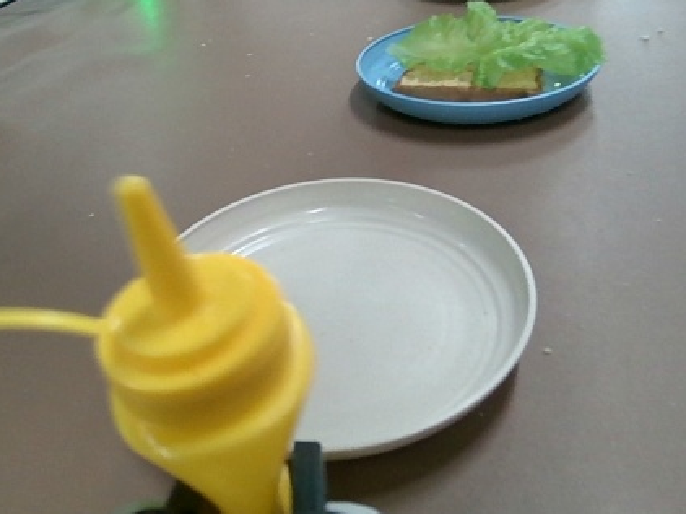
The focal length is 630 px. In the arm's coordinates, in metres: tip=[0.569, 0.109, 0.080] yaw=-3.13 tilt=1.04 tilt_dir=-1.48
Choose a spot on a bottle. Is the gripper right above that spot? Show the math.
Bottle: at (208, 392)
Where the gripper would land: (260, 478)
Error right in the picture: about 0.002 m
Error up in the picture: about -0.019 m (measured parallel to the ground, though from here the point appears above the landing spot)
Picture right, in the arm's axes = (cos(yaw), sin(yaw)) = (cos(-3.13), sin(-3.13)) = (-1.000, -0.012)
Picture up, in the arm's axes = (-sin(yaw), cos(yaw)) = (0.012, -1.000)
Move = error right * picture right + error up * picture up = 0.002 * (-1.000, -0.012) + (-0.019) * (0.012, -1.000) = (-0.002, 0.019) m
New position = tip + move = (0.569, 0.109) + (-0.002, 0.019) = (0.567, 0.128) m
Distance to move = sqrt((-0.002)^2 + 0.019^2) = 0.019 m
Lined up (within 0.02 m)? 0.019 < 0.02, so yes
